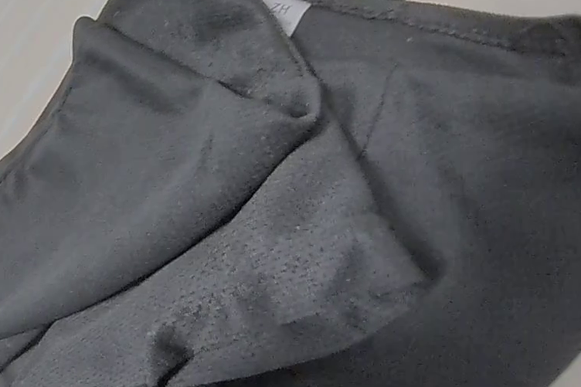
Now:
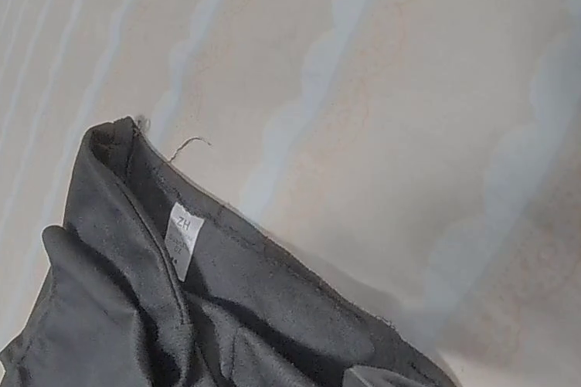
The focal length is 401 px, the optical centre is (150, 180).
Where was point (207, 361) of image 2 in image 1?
[325, 130]
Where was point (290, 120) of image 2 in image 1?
out of view
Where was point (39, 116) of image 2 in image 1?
out of view
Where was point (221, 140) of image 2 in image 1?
out of view
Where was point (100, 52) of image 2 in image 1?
out of view
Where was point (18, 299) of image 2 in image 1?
out of view
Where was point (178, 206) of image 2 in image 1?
out of view
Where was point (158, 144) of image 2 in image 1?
out of view
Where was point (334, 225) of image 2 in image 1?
out of view
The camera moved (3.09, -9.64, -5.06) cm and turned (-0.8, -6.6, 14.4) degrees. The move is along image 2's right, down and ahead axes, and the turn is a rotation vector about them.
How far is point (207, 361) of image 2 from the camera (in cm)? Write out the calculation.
Match in image 1: (325, 130)
Lens distortion: too large to triangulate
Depth by eye ≈ 14.6 cm
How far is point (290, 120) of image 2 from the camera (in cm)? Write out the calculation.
Match in image 1: out of view, so can't triangulate
Depth by eye ≈ 14.7 cm
